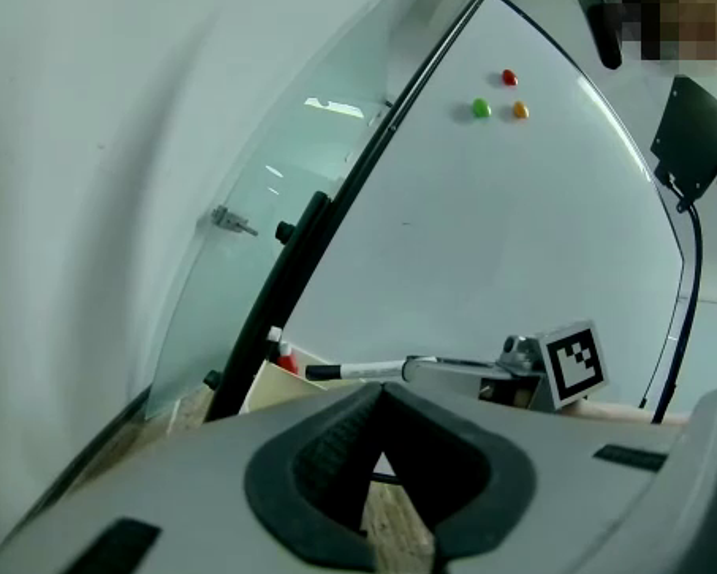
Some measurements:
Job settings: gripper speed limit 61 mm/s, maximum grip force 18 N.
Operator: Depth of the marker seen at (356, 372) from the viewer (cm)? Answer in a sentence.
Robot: The range from the camera to the marker seen at (356, 372) is 24.2 cm.
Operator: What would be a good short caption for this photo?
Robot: Robot gripper facing a whiteboard with colourful magnets
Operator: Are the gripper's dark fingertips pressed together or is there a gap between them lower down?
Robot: The fingertips meet at the top, with a gap between them lower down.
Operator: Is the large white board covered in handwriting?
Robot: No, the board is almost entirely blank.
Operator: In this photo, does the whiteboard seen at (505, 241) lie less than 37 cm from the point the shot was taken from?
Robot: Yes.
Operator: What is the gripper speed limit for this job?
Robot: 61 mm/s
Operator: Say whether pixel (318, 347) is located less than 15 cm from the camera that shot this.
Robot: No.
